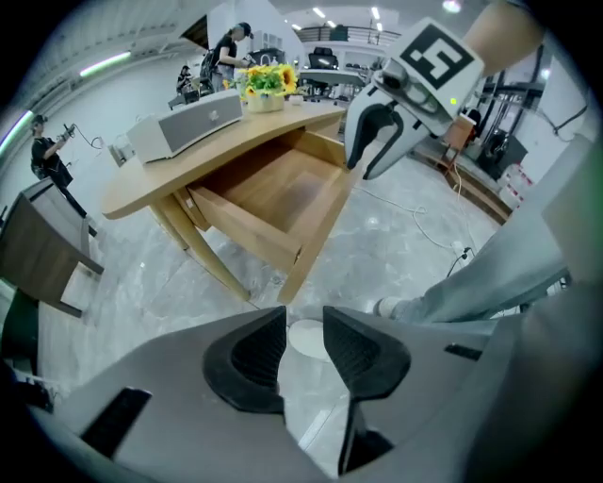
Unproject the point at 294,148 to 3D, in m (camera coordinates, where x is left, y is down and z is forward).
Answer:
(0.034, -0.276, 0.392)

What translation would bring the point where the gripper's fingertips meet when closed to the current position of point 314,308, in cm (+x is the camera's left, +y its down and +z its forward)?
(-2.3, 19.3, 36.4)

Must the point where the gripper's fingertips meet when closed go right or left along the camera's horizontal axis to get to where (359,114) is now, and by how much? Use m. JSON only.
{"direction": "right", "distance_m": 0.059}

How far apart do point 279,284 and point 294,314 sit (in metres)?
0.125

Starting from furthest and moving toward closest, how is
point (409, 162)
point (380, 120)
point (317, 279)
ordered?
point (409, 162), point (317, 279), point (380, 120)

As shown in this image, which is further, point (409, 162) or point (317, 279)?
point (409, 162)

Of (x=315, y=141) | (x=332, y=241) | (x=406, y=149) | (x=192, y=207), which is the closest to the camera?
(x=406, y=149)

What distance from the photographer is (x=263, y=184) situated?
0.298m

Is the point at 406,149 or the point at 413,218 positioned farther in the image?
the point at 413,218

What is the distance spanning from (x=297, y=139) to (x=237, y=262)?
20.12 inches

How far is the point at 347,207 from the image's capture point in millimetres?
777

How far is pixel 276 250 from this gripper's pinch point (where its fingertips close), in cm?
8.7

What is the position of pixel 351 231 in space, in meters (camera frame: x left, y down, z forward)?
(-0.227, -0.034, 0.676)

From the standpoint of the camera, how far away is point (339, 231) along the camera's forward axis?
2.210 ft

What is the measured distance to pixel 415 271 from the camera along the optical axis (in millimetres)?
556

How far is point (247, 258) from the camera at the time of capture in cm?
57.6

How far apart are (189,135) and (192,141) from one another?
14 millimetres

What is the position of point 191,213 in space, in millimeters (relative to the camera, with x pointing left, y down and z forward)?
(198, -43, 206)

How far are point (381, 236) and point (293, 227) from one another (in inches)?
22.73

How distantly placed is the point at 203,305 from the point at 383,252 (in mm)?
799

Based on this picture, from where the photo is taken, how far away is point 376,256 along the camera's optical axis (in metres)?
0.600

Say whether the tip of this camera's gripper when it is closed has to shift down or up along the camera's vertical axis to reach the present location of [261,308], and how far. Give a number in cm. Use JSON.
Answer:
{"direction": "down", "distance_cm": 19.5}

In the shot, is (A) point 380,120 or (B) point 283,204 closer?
(A) point 380,120

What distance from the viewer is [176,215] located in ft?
0.661

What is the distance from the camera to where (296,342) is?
0.391 meters

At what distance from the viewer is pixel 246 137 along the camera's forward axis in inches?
7.84

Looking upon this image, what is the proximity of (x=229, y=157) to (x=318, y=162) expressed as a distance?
26.4 cm
